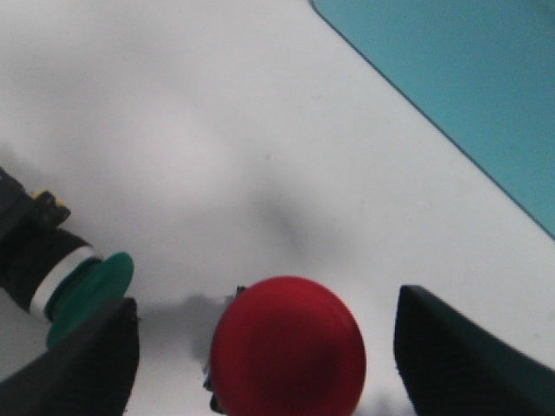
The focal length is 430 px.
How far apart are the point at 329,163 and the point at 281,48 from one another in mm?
65

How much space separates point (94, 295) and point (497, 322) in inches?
6.82

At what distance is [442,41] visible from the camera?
0.18 meters

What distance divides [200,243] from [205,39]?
0.10 m

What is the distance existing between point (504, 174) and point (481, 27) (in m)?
0.08

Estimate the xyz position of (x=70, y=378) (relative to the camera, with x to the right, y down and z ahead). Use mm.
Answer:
(-33, 28, 71)

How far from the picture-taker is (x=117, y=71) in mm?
195

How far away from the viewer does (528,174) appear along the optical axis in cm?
19.3

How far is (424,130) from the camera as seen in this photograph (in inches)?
8.59

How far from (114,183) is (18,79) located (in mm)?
63

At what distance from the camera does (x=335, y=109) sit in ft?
0.69

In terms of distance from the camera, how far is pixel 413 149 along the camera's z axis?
215mm

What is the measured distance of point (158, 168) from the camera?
18.8 centimetres

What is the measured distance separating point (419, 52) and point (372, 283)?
0.11 m

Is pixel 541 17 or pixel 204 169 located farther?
pixel 204 169

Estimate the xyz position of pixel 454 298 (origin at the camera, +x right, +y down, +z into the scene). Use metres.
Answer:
(0.082, 0.041, 0.200)

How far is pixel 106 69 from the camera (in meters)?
0.19

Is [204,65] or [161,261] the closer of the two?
[161,261]

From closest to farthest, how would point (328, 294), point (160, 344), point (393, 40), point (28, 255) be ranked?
point (328, 294)
point (28, 255)
point (160, 344)
point (393, 40)

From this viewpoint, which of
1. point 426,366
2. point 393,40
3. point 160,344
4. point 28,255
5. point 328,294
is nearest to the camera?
point 426,366

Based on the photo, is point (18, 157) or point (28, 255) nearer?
point (28, 255)

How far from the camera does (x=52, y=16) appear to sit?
195mm

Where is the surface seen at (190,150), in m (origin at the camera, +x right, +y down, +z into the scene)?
(-0.040, -0.026, 0.193)
